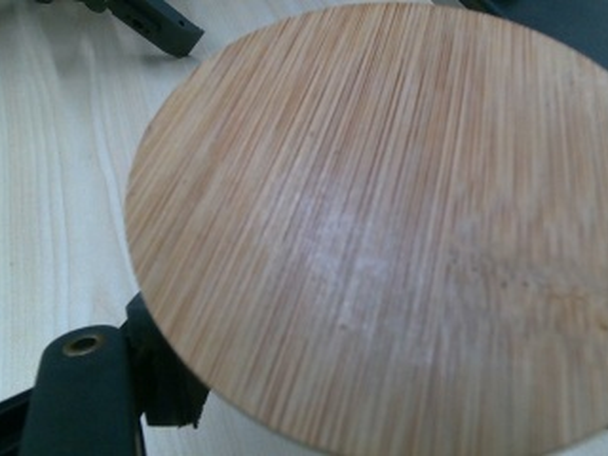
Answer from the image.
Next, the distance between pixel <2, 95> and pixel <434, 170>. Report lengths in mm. 249
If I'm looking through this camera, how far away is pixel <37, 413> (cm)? 6.1
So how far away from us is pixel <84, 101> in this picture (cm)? 22.1
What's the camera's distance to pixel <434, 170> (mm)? 68
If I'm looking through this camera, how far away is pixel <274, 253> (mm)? 64
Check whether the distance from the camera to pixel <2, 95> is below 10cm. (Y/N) N
